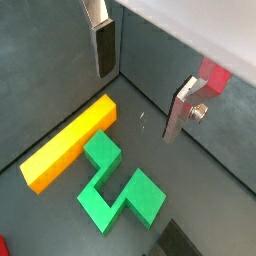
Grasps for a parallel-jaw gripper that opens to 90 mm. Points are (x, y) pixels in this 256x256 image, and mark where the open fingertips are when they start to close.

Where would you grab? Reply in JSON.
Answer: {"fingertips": [[86, 226], [107, 196]]}

